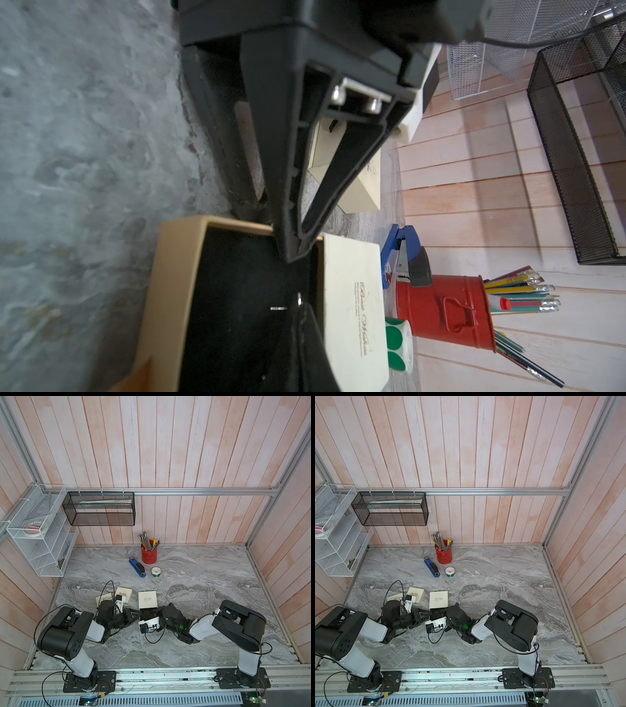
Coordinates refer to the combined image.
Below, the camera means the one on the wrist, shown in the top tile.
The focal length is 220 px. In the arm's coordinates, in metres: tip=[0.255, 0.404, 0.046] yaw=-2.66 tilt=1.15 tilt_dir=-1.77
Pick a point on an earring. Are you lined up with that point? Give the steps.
Earring: at (298, 299)
Spot straight below the gripper: (249, 310)
Error right in the image ≈ 0.003 m
Error up in the image ≈ 0.008 m
Image right, in the arm's axes = (cos(yaw), sin(yaw)) = (cos(-2.66), sin(-2.66)) = (-0.886, -0.463)
Image up, in the arm's axes = (-sin(yaw), cos(yaw)) = (0.463, -0.886)
Move = error right * image right + error up * image up = 0.003 * (-0.886, -0.463) + 0.008 * (0.463, -0.886) = (0.001, -0.008) m
New position = tip + move = (0.255, 0.404) + (0.001, -0.008) = (0.256, 0.396) m
Distance to move = sqrt(0.001^2 + (-0.008)^2) = 0.008 m
Lined up (within 0.02 m)? 0.008 < 0.02, so yes
